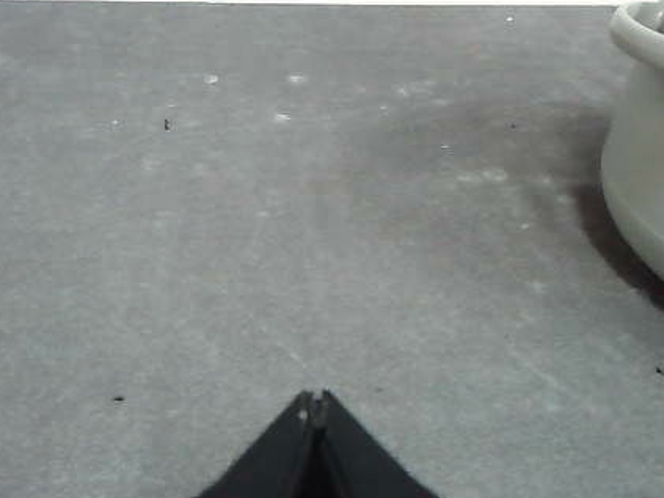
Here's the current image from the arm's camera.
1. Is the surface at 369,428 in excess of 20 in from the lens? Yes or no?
No.
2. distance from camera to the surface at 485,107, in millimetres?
The surface at 485,107 sits about 515 mm away.
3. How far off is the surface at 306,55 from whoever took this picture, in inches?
Looks like 23.0 in.
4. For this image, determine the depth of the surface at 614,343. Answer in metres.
It's about 0.309 m away.
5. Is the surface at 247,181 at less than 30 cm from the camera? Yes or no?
No.
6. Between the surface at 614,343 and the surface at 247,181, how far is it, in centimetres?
~21.3 cm
